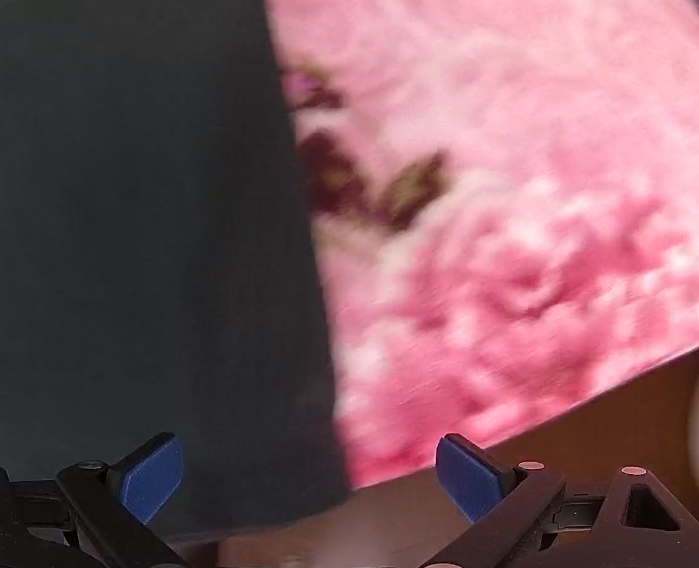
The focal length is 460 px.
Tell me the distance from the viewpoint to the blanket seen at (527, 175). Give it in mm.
194 millimetres
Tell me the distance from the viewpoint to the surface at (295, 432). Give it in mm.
170 millimetres
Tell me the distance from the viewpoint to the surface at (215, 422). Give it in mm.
166 millimetres
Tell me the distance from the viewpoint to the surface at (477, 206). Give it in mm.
190 millimetres
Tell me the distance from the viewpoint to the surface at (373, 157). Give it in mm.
190 millimetres
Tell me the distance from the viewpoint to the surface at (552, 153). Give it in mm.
199 millimetres
